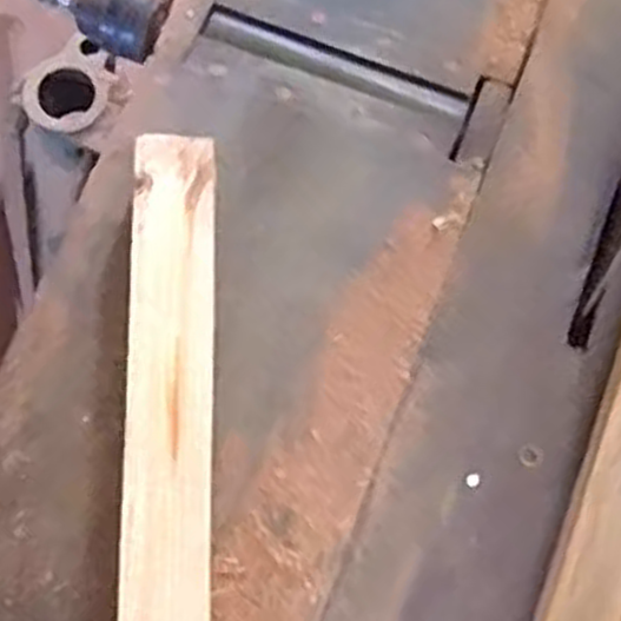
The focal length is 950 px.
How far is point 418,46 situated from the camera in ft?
2.467

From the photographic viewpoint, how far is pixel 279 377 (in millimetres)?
645

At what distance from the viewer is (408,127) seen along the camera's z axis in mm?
726

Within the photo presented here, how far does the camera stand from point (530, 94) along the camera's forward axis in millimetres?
735

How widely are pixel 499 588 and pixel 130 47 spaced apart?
1.624ft

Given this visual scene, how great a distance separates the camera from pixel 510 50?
0.749 metres

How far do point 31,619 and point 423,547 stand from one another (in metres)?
0.257

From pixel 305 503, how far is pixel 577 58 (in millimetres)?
395

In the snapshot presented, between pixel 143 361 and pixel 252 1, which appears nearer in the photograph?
pixel 143 361

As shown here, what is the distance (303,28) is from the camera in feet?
2.446

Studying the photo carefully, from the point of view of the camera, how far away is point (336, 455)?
62.7 cm

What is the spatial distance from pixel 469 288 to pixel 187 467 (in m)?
0.236

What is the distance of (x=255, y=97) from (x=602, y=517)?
0.387 meters

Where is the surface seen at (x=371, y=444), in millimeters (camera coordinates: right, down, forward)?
(41, 90, 630)

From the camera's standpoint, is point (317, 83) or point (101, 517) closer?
point (101, 517)

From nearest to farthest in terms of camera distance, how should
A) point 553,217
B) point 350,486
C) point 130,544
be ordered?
1. point 130,544
2. point 350,486
3. point 553,217

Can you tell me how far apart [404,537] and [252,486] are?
106 millimetres

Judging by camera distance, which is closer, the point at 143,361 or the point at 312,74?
the point at 143,361

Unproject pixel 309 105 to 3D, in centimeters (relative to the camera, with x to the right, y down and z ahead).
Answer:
(-0.2, -15.0, 72.9)

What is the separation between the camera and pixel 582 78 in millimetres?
740

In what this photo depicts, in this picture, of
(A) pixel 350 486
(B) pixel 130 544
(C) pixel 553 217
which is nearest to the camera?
(B) pixel 130 544

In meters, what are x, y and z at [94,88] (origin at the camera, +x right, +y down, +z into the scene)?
(-0.205, -0.208, 0.922)

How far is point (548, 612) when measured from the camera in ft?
1.888
